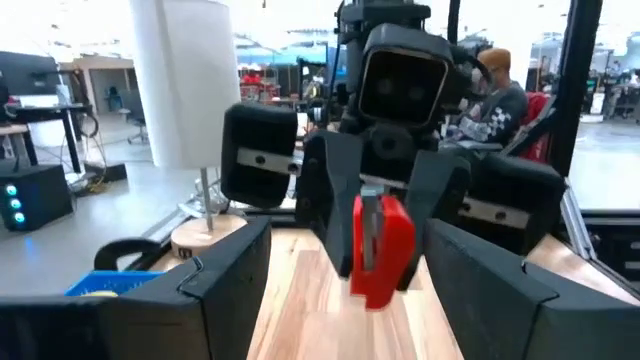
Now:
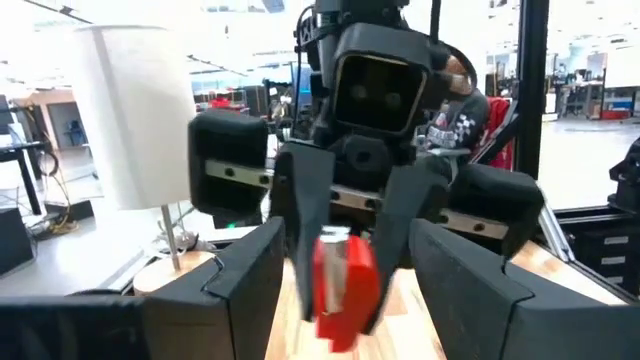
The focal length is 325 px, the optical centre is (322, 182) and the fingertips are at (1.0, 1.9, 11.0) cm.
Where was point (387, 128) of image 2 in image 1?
[411, 119]
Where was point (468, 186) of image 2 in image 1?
[490, 175]
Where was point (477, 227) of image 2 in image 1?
[499, 215]
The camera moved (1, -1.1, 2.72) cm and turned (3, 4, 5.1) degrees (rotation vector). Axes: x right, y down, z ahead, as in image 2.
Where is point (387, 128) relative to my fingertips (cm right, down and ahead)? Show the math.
In image 1: (411, 119)
Lens distortion: small
With the camera's turn undone = (411, 119) rotated by (-3, -4, -5.1) degrees = (381, 131)
Parallax in x = 381 - 387 = -6 px, too small to triangulate
Depth by eye ≈ 18.4 cm
Right of the camera = (x - centre x) * depth / focal length = (387 - 322) * 18.4 / 325 = 3.7 cm
Down from the camera = (y - centre y) * depth / focal length = (128 - 182) * 18.4 / 325 = -3.1 cm
Offset = (right, down, depth) - fingertips = (3.7, -3.1, 18.4) - (1.0, 1.9, 11.0) = (2.7, -5.0, 7.4) cm
Would the fingertips close on that exact spot? no
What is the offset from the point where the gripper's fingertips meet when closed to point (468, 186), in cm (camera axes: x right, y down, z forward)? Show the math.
In image 1: (490, 175)
Lens distortion: small
With the camera's turn undone = (490, 175) rotated by (-3, -4, -5.1) degrees = (462, 179)
Parallax in y = 179 - 186 = -7 px, too small to triangulate
Depth by eye ≈ 17.1 cm
Right of the camera = (x - centre x) * depth / focal length = (468 - 322) * 17.1 / 325 = 7.7 cm
Down from the camera = (y - centre y) * depth / focal length = (186 - 182) * 17.1 / 325 = 0.2 cm
Offset = (right, down, depth) - fingertips = (7.7, 0.2, 17.1) - (1.0, 1.9, 11.0) = (6.7, -1.7, 6.1) cm
Would the fingertips close on that exact spot? no
